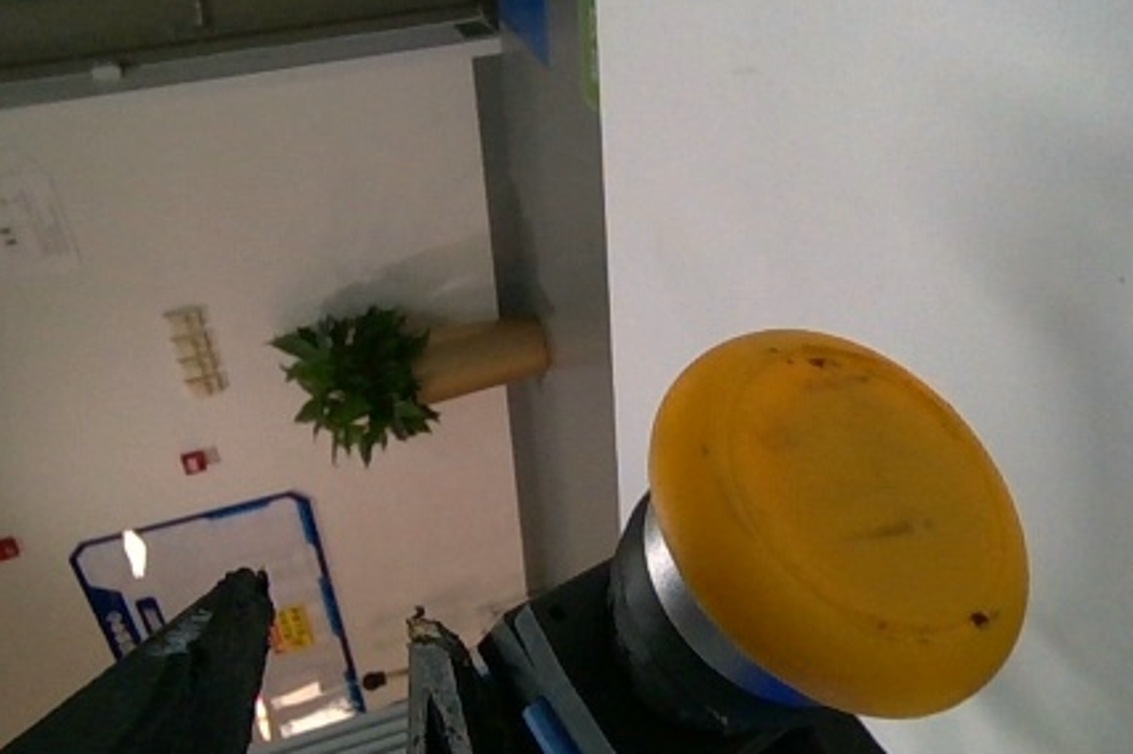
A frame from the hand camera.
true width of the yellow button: 3.6 cm
